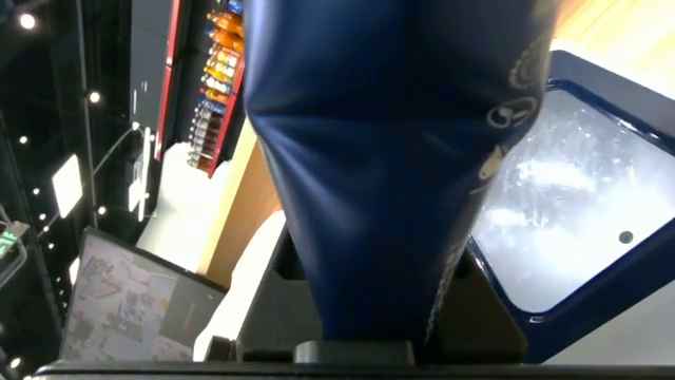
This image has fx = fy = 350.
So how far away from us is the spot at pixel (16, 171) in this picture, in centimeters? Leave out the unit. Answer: 305.4
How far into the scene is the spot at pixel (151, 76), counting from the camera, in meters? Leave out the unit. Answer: 2.005
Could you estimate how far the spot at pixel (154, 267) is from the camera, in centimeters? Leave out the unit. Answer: 58.4
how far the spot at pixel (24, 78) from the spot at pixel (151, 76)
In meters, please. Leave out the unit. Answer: 1.754
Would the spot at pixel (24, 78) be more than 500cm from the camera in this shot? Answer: no
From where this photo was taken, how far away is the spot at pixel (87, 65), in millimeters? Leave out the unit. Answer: 3333
